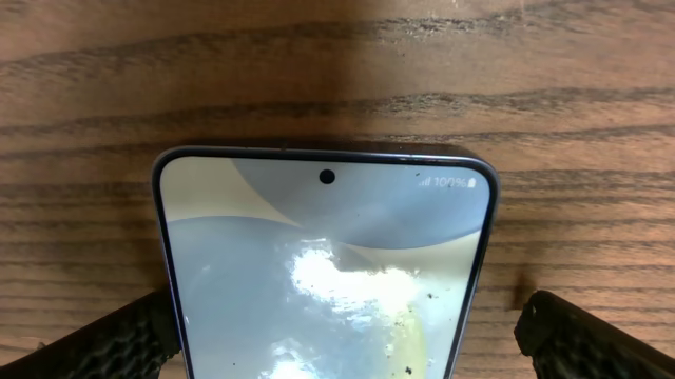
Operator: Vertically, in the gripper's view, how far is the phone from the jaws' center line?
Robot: I'd say 24 mm up.
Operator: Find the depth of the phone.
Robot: It's about 83 mm away.
